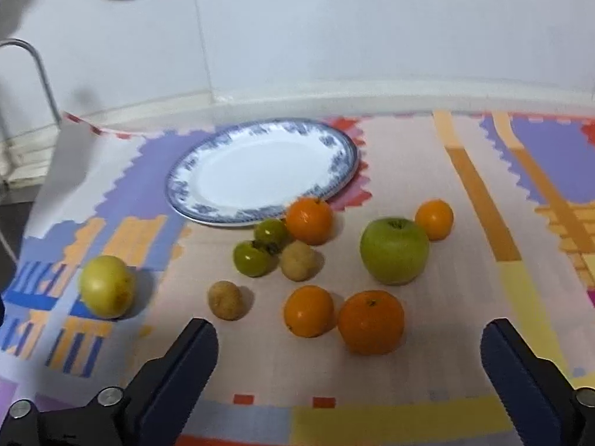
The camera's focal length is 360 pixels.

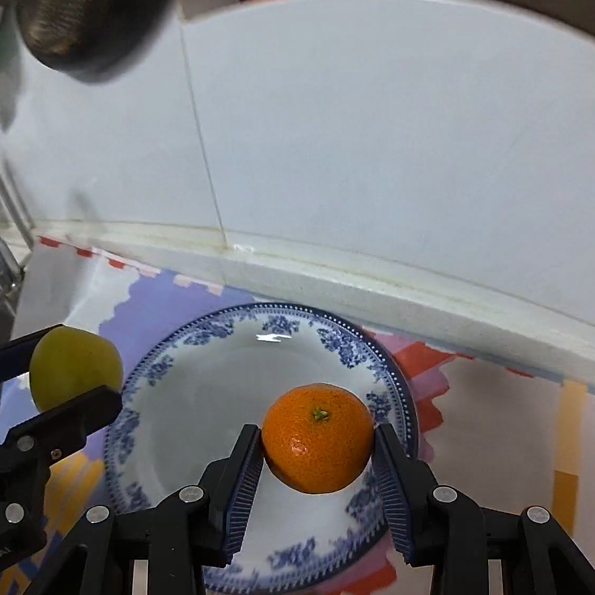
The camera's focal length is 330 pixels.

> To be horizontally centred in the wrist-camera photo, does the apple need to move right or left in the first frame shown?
Left.
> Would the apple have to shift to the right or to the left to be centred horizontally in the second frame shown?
Right.
